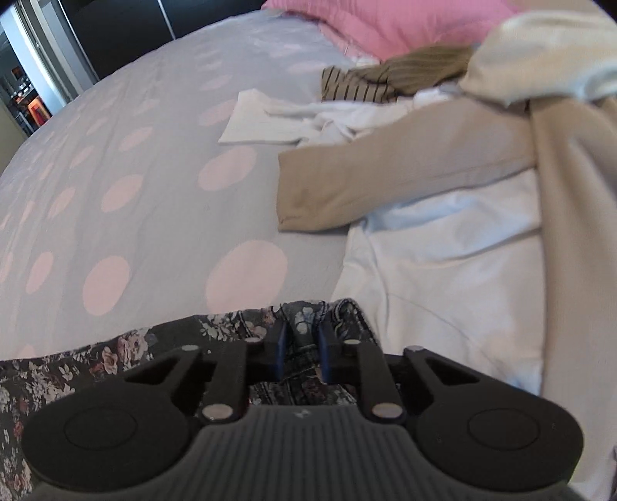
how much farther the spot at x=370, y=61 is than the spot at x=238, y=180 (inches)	4.4
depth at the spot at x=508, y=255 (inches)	5.7
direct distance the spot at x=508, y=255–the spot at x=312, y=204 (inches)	6.2
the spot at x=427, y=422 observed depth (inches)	2.0
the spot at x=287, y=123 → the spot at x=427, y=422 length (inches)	13.8
